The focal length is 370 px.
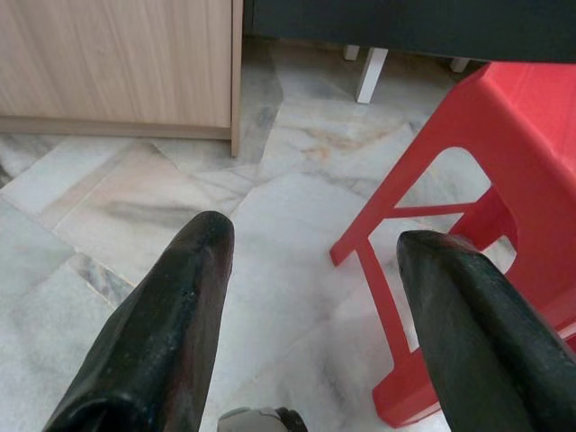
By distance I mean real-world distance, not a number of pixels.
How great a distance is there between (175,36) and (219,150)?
0.976 ft

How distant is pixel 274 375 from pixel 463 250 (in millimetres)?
583

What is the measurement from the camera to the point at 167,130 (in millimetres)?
814

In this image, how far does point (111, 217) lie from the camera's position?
2.397ft

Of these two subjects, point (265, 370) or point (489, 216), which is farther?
point (489, 216)

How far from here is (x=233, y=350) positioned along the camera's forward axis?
0.61 metres

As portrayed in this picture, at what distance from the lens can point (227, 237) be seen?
0.325 ft

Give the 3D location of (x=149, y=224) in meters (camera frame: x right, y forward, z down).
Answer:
(-0.283, 0.734, 0.017)

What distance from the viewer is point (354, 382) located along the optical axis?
0.61 m

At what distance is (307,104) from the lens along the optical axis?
105.6 centimetres

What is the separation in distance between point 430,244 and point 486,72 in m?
0.40

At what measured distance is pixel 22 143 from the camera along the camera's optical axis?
812 mm

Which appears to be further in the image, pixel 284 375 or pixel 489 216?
pixel 489 216

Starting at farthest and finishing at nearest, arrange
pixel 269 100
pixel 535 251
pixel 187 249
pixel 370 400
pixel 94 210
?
1. pixel 269 100
2. pixel 94 210
3. pixel 370 400
4. pixel 535 251
5. pixel 187 249

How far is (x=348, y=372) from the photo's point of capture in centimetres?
61.9

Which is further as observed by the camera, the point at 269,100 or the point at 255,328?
the point at 269,100

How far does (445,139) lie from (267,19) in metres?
0.54

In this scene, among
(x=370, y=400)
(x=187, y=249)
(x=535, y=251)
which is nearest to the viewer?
(x=187, y=249)

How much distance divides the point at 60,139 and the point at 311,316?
0.69 meters

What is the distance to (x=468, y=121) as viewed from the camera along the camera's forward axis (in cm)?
39.7

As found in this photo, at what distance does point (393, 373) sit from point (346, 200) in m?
0.41

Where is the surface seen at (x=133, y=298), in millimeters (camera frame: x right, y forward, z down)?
(-27, 64, 14)

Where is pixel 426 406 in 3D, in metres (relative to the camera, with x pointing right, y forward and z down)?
(0.184, 0.494, 0.259)
